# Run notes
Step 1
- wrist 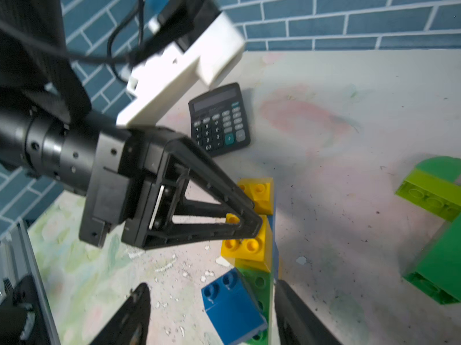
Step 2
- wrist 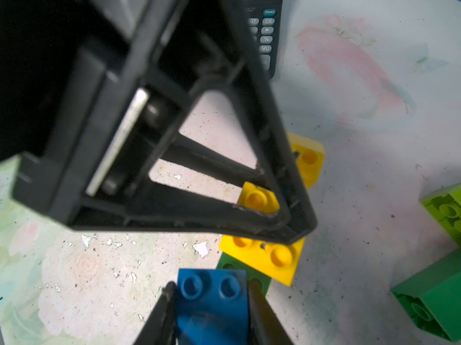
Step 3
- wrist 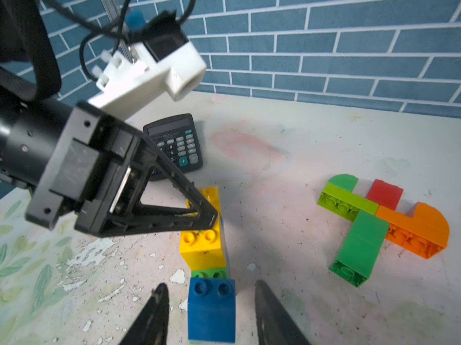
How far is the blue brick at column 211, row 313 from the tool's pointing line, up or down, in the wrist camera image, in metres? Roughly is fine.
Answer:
0.04 m down
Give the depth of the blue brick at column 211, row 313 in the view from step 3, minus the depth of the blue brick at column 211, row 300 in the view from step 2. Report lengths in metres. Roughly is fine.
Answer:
0.05 m
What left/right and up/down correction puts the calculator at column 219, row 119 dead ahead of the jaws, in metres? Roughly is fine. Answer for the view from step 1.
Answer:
0.02 m right, 0.01 m up
